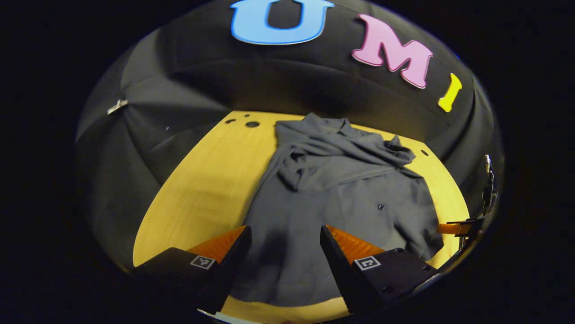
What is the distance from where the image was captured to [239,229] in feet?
0.410

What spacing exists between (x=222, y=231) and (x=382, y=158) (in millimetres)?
412

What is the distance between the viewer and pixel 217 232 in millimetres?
187

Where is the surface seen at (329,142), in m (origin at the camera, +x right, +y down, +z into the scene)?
(0.107, -0.066, 0.356)

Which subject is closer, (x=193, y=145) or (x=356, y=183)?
(x=356, y=183)

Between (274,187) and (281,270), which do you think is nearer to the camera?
(281,270)

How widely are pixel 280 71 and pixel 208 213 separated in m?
0.492

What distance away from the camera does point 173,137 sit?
48.5 centimetres

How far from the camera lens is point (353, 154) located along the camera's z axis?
0.347 m

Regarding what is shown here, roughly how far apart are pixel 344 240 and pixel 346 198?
0.167 m

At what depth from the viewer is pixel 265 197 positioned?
0.244m

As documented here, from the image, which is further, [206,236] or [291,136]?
[291,136]

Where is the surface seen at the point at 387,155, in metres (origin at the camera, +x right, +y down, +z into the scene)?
(0.268, -0.028, 0.318)

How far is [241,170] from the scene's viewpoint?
12.03 inches

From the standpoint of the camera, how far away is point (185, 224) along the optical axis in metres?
0.183

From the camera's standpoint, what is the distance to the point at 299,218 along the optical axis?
0.719ft

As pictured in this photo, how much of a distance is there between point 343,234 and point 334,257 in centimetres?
3.3
